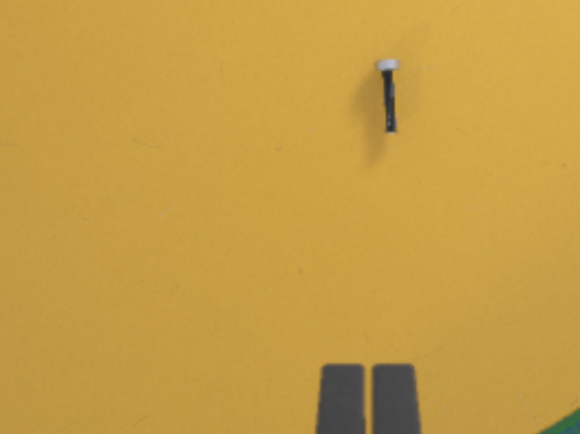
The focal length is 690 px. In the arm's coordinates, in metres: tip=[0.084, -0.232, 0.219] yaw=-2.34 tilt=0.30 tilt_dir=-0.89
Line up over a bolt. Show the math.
Bolt: pixel (389, 91)
Going straight down, the gripper lands at: (352, 233)
Error right in the image ≈ 0.017 m
Error up in the image ≈ 0.063 m
Image right, in the arm's axes = (cos(yaw), sin(yaw)) = (cos(-2.34), sin(-2.34)) = (-0.696, -0.718)
Image up, in the arm's axes = (-sin(yaw), cos(yaw)) = (0.718, -0.696)
Move = error right × image right + error up × image up = 0.017 × (-0.696, -0.718) + 0.063 × (0.718, -0.696) = (0.033, -0.056) m
Goal = tip + move = (0.084, -0.232) + (0.033, -0.056) = (0.117, -0.288) m
Length of the move = √(0.033² + (-0.056)²) = 0.065 m
Lined up already (within 0.02 m)? 0.065 ≥ 0.02, so no
